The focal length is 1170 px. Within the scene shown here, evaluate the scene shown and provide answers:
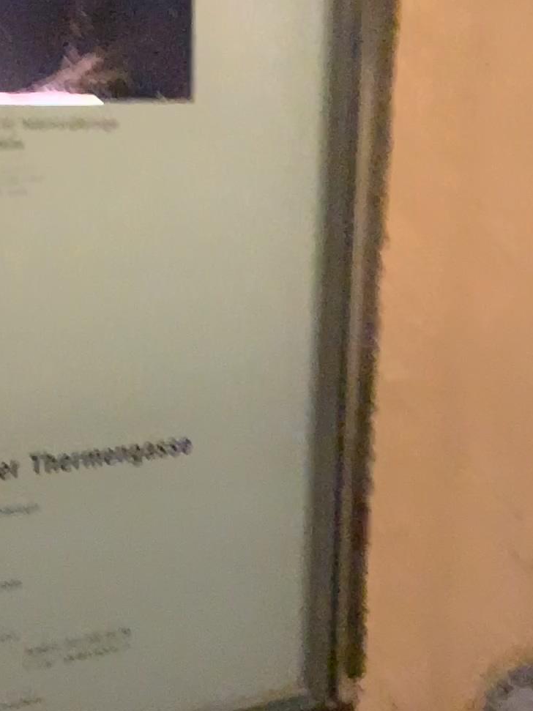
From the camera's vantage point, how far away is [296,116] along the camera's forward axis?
0.77 m

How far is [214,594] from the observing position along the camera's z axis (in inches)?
31.8

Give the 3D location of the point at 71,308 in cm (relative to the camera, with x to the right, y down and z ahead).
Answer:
(-12, -3, 71)

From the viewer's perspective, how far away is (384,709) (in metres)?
0.91

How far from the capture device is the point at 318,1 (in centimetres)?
76

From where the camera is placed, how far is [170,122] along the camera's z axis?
73 centimetres

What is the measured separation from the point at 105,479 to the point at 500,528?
0.35m

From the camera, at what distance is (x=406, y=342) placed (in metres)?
0.85

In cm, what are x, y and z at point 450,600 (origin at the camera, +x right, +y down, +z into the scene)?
(15, 19, 92)

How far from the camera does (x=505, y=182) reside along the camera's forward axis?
0.87 meters

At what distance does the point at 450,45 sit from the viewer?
2.67 feet

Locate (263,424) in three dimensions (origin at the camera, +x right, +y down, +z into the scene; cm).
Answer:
(0, 5, 80)

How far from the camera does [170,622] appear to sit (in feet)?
2.60
